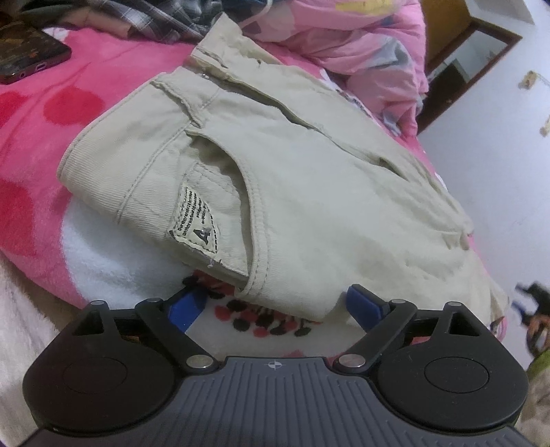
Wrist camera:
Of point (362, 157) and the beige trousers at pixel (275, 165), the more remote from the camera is point (362, 157).
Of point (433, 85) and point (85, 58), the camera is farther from point (433, 85).
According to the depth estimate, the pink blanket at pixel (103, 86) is 14cm from the camera.
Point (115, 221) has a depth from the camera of 11cm.
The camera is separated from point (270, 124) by 22cm.
